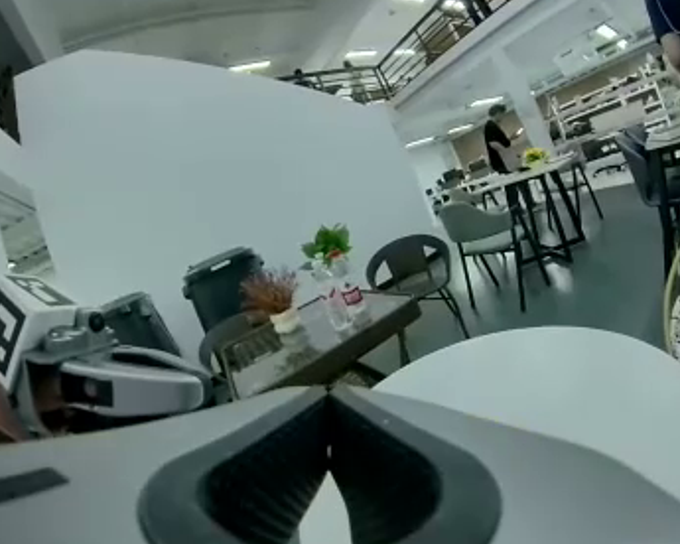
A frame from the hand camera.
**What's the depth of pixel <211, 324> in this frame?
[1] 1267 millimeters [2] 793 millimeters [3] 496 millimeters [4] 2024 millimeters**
4

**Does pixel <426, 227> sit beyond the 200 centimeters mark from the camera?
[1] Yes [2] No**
1

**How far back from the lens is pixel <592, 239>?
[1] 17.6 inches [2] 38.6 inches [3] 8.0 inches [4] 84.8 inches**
4

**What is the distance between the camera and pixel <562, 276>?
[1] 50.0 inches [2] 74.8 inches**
2

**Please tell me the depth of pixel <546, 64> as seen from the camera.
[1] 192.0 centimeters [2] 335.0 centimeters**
2

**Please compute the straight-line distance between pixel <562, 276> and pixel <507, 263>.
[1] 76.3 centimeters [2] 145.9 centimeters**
1

